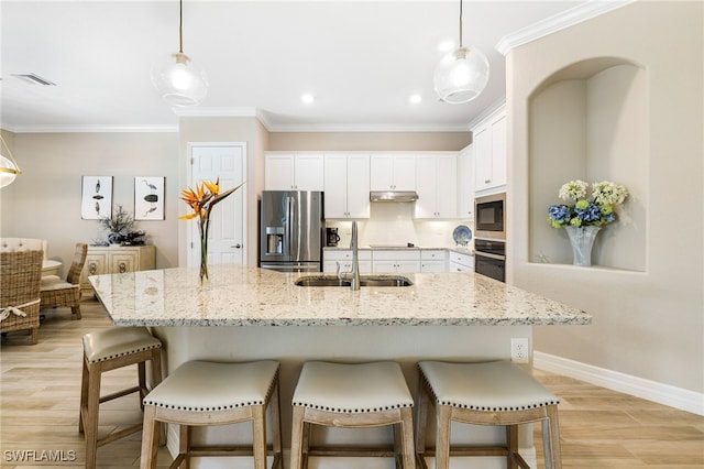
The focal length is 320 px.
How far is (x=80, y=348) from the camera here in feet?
10.4

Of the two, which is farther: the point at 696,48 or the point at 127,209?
the point at 127,209

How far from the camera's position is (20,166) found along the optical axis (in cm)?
511

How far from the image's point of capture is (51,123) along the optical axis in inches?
195

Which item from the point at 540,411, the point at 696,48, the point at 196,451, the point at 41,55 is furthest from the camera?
the point at 41,55

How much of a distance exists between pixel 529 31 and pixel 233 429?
3.42 m

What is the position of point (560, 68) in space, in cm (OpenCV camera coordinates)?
(166, -132, 255)

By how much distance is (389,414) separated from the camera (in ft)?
3.66

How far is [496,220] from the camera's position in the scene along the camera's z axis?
10.3 feet

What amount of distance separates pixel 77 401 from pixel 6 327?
1651 millimetres

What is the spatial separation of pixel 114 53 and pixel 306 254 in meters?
2.78

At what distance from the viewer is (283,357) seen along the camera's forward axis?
1529mm

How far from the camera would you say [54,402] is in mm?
2213

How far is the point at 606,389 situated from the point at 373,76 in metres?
3.37

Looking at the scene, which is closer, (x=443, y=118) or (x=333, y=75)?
(x=333, y=75)

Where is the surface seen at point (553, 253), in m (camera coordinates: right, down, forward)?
(1.75, 0.17, 2.79)

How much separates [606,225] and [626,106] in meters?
0.94

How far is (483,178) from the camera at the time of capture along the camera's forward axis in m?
3.54

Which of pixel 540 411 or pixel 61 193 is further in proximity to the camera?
pixel 61 193

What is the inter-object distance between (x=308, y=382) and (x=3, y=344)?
4.00m

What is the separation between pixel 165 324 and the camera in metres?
1.19

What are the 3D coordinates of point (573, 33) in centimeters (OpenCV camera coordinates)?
(171, -155, 248)

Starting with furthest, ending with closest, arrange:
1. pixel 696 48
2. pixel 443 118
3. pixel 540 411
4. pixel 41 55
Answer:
1. pixel 443 118
2. pixel 41 55
3. pixel 696 48
4. pixel 540 411
